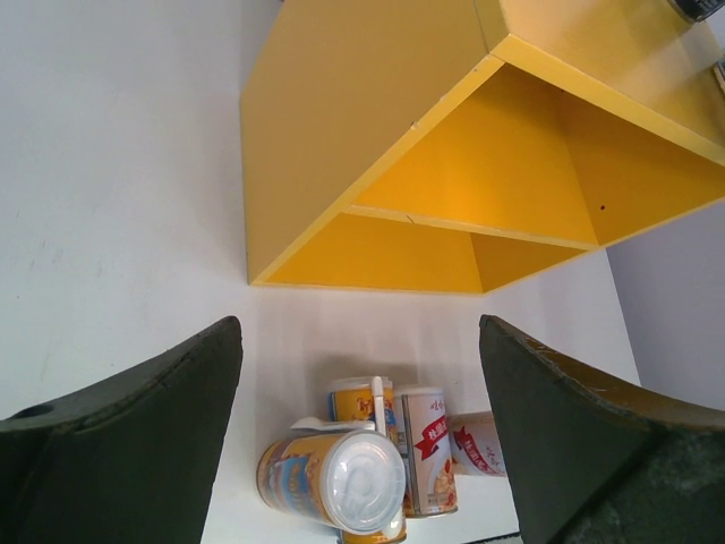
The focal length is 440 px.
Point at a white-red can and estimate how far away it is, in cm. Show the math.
Location: (424, 447)
Edges: (419, 386), (431, 515)
Apparent size = sqrt((431 - 419)^2 + (515 - 386)^2) = 130 px
Actual size: about 12.0 cm
Depth = focal length * actual size / apparent size = 440 * 12.0 / 130 = 40.6 cm
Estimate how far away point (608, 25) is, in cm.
25.7
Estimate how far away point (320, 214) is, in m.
0.326
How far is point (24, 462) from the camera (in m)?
0.056
